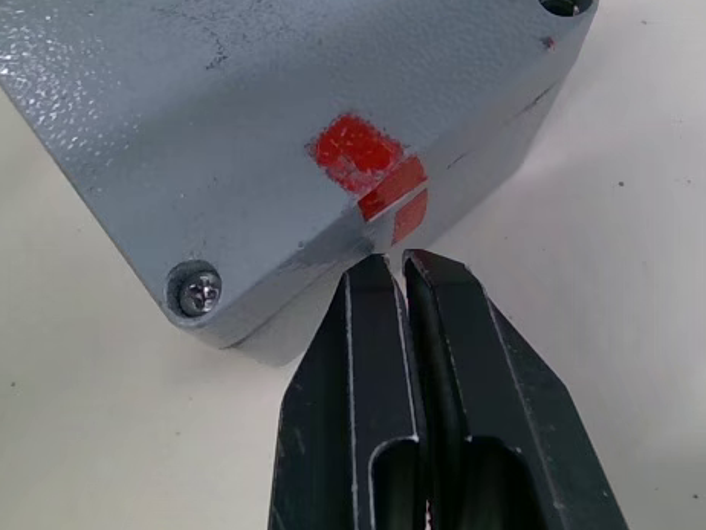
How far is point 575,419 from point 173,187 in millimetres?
64

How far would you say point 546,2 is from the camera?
0.314 feet

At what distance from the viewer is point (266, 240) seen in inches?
3.44

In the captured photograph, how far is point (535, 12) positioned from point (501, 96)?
1.5cm

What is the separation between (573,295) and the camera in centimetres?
13.9

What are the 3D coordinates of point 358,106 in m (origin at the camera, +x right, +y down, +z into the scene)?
(0.001, -0.025, 0.092)

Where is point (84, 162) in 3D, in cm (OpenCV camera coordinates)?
(-4.2, -1.6, 9.3)

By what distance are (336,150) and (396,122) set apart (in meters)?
0.010

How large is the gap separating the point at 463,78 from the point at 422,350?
0.140 feet

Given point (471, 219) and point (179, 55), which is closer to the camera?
point (179, 55)

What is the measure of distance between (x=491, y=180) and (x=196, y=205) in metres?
0.067

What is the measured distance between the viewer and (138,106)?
9.4 cm

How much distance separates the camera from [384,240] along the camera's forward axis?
0.115 meters

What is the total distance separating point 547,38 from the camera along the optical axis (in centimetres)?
9.2

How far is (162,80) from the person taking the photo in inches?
3.75

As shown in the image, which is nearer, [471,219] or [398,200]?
[398,200]

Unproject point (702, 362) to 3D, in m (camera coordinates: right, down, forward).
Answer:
(0.078, 0.022, 0.134)

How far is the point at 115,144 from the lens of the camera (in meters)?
0.093

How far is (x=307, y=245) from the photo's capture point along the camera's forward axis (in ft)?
0.286

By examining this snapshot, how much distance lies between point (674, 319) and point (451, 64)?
86mm

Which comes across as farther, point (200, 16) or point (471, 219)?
point (471, 219)
